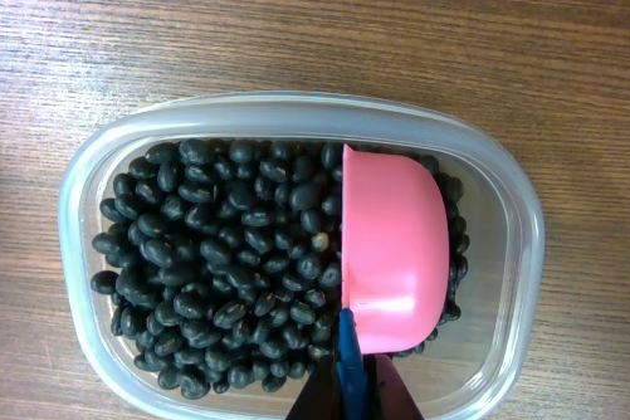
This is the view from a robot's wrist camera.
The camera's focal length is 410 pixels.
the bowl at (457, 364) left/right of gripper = right
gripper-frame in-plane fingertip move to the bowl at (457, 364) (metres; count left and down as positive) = -0.05, 0.09
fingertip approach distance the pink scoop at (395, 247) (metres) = 0.04
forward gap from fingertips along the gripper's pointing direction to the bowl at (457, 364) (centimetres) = 10
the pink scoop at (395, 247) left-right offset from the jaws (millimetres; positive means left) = -11
